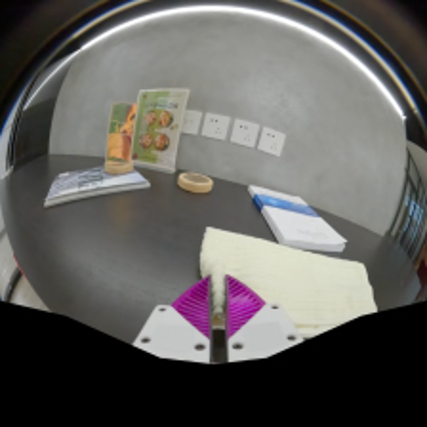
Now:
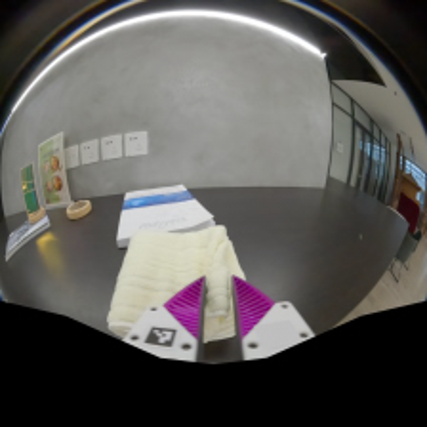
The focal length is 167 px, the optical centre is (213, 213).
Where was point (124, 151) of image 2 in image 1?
[258, 143]
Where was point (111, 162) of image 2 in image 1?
[238, 148]
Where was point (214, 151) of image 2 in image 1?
[330, 177]
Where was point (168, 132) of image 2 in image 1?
[302, 144]
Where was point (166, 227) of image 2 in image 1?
[319, 239]
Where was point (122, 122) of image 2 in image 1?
[263, 114]
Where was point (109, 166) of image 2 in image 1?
[235, 151]
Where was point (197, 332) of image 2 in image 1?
on the gripper
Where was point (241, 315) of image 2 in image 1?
on the gripper
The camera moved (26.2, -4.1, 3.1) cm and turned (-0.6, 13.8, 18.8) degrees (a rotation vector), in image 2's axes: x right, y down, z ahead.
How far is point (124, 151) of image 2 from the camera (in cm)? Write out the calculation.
Same point in image 1: (258, 143)
Lens distortion: too large to triangulate
Depth by eye ≈ 51.8 cm
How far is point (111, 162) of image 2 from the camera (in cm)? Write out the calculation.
Same point in image 1: (238, 148)
Lens distortion: too large to triangulate
Depth by eye ≈ 52.3 cm
